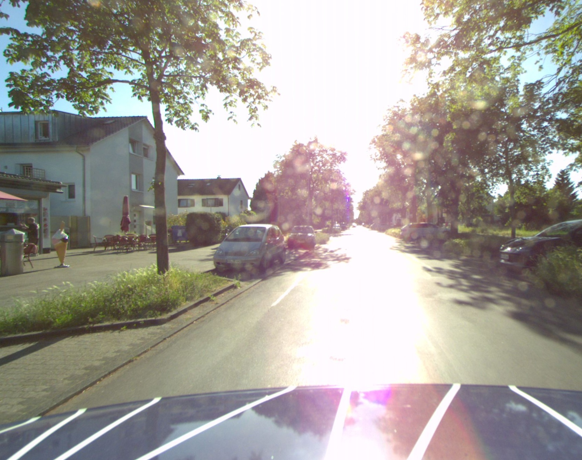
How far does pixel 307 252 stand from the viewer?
18584mm

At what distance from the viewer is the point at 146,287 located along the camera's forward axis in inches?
291

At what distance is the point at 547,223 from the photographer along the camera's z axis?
77.1ft

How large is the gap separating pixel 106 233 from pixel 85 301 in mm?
19222

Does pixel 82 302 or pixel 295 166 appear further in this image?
pixel 295 166

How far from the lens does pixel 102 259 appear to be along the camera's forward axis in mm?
15884

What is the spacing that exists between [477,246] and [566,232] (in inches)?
204

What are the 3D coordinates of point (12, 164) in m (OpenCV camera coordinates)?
(-17.26, -4.21, 23.99)

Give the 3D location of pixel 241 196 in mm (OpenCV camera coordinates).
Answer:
(-7407, -5443, 53941)

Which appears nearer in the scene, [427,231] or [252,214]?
[427,231]

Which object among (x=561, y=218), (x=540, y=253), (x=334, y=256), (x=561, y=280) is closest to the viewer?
(x=561, y=280)

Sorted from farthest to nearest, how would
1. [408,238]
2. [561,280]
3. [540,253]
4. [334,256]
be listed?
[408,238], [334,256], [540,253], [561,280]

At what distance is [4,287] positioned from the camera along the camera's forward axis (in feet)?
31.8

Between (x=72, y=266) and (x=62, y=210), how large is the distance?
39.1ft

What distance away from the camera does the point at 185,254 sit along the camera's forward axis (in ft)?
57.0

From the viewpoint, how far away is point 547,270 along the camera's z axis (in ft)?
20.2

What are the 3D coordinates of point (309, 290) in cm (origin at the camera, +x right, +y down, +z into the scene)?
(53, 152, 810)

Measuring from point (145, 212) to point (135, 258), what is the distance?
12895 mm

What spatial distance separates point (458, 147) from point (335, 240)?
17532mm

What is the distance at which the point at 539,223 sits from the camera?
24.6 metres

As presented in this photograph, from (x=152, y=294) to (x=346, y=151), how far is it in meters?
22.6

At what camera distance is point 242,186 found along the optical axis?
2162 inches

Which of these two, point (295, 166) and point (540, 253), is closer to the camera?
point (540, 253)
